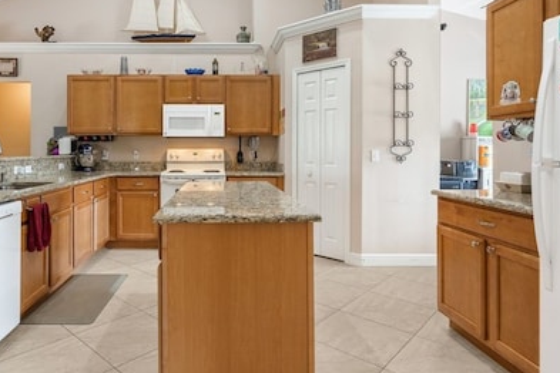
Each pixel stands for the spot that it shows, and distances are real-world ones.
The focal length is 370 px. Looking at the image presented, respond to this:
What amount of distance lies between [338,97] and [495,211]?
216cm

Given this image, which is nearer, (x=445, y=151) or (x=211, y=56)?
(x=211, y=56)

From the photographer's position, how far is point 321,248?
4.33 meters

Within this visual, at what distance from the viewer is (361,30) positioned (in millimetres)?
3817

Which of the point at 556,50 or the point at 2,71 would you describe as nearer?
the point at 556,50

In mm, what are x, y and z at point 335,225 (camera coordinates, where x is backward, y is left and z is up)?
(-4188, -545, -399)

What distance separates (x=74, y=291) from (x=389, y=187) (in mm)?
3160

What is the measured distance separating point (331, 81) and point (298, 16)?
1700mm

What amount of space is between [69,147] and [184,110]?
1.60m

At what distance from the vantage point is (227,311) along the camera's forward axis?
5.18 feet

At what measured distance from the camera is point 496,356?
2.38 m

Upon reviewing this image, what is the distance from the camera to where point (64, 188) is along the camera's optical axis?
115 inches

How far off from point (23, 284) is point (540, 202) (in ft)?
9.28

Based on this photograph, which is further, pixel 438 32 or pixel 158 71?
pixel 158 71

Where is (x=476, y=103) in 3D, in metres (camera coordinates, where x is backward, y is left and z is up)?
(-6.67, -3.15, 1.42)

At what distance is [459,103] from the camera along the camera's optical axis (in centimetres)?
670

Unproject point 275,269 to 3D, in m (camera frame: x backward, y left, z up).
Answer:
(-1.59, 0.04, -0.34)

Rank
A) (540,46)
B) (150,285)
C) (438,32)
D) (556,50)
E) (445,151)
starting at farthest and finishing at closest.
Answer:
(445,151), (438,32), (150,285), (540,46), (556,50)

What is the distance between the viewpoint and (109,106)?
14.6 feet

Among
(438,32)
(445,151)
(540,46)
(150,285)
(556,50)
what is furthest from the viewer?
(445,151)

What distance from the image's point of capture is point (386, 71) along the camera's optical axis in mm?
3902

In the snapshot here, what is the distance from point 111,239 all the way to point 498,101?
13.2 ft

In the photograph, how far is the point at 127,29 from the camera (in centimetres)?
458
